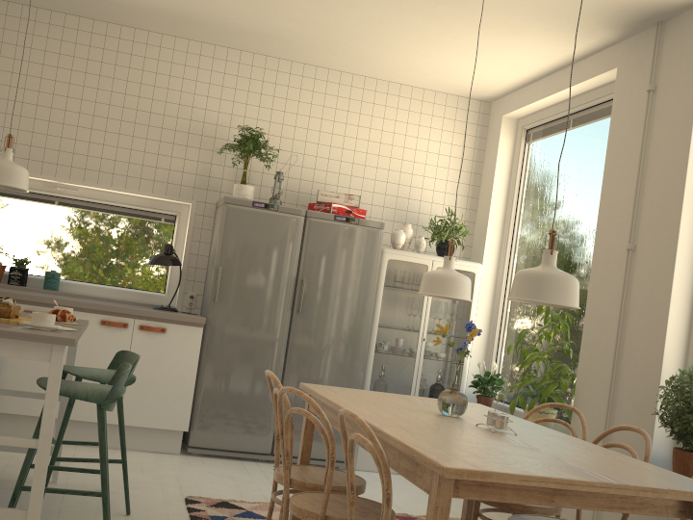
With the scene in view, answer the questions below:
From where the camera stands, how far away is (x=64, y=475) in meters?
4.63

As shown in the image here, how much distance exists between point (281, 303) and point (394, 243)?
3.08ft

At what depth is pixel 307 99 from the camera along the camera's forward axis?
21.1 ft

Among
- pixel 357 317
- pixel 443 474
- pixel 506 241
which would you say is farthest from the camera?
pixel 506 241

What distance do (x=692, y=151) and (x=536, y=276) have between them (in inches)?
81.9

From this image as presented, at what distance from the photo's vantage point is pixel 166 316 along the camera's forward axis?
556 centimetres

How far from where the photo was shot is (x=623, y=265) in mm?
4697

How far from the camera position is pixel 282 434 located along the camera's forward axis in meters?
3.08

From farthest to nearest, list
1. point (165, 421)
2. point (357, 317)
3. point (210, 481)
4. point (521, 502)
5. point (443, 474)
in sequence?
1. point (357, 317)
2. point (165, 421)
3. point (210, 481)
4. point (521, 502)
5. point (443, 474)

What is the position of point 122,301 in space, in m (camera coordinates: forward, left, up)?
(6.05, 1.60, -0.30)

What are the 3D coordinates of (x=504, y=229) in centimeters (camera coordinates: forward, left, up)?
(655, -121, 23)

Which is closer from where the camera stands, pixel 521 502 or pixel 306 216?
pixel 521 502

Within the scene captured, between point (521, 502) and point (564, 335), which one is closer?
point (521, 502)

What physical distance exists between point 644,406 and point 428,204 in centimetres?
276

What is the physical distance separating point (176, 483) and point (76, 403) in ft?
3.43

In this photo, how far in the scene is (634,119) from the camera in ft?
15.8

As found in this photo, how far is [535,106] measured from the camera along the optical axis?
6180 millimetres

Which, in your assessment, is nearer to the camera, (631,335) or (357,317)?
(631,335)

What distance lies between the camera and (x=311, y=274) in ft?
19.3

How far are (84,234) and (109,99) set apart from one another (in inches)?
38.7

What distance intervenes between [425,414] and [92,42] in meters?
4.06

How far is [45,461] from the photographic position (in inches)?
126

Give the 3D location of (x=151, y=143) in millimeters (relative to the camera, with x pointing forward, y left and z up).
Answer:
(6130, 1402, 840)
